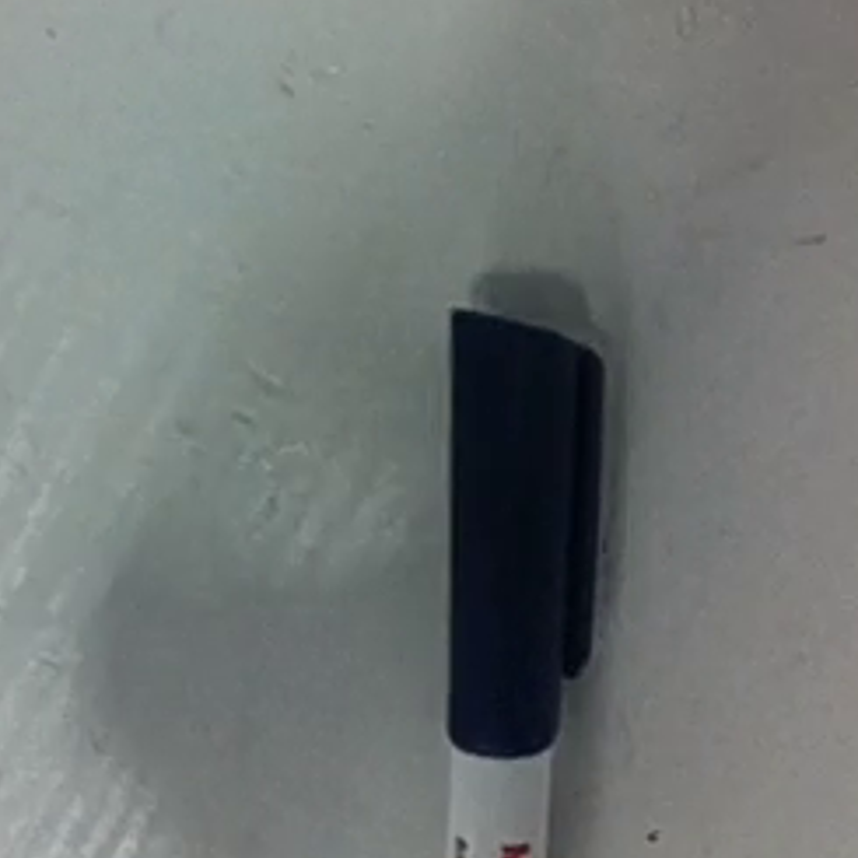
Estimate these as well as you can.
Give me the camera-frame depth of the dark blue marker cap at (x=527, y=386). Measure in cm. 11.1
